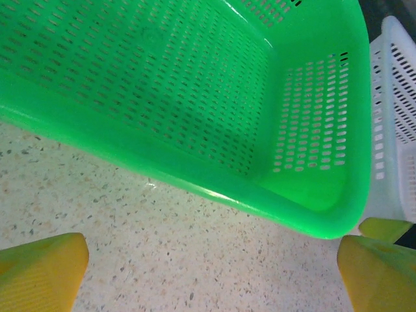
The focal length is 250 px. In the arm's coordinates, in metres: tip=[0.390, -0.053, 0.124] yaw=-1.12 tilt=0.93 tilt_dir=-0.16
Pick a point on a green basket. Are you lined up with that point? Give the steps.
Green basket: at (169, 165)
Going straight down, the gripper lands at: (117, 233)
Offset right in the image ≈ -0.010 m (measured in the arm's xy plane; from this camera angle, the point appears right of the landing spot)
Offset up in the image ≈ 0.033 m
Image right, in the arm's axes = (cos(yaw), sin(yaw)) = (cos(-1.12), sin(-1.12)) = (0.436, -0.900)
Image up, in the arm's axes = (-sin(yaw), cos(yaw)) = (0.900, 0.436)
Move = offset right × image right + offset up × image up = -0.010 × (0.436, -0.900) + 0.033 × (0.900, 0.436) = (0.025, 0.023) m
New position = tip + move = (0.390, -0.053) + (0.025, 0.023) = (0.415, -0.030) m
Length of the move = √(0.025² + 0.023²) = 0.034 m
Lined up (within 0.02 m)? 0.034 ≥ 0.02, so no
